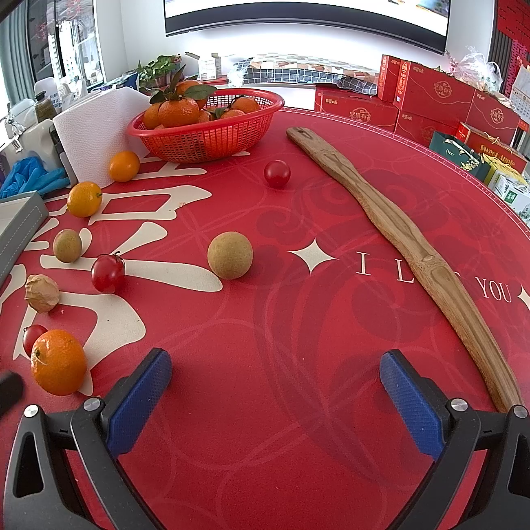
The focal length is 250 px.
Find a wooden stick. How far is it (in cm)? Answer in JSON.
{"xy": [432, 271], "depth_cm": 13.5}
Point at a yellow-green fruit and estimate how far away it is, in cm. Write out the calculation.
Position in the image: (230, 249)
Edges: (230, 231), (230, 279)
Span in the image = 279 − 231 = 48 px
Physical span ≈ 2.5 cm
Distance = focal length × physical span / span in the image = 250 × 2.5 / 48 = 13.0 cm
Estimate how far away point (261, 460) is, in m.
0.086
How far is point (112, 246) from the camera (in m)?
0.158
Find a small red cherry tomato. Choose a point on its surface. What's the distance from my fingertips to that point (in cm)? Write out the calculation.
Where the fingertips would meet: at (277, 348), depth ≈ 12.9 cm
Small red cherry tomato: at (276, 172), depth ≈ 18.4 cm
Ahead = object depth − fingertip depth = 18.4 − 12.9 = 5.5 cm
Right of the fingertips ≈ 0.0 cm
Down from the fingertips ≈ -11.9 cm
Total distance = √(ahead² + right² + down²) = √(5.5² + 0.0² + (-11.9)²) = 13.1 cm
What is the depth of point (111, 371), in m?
0.106
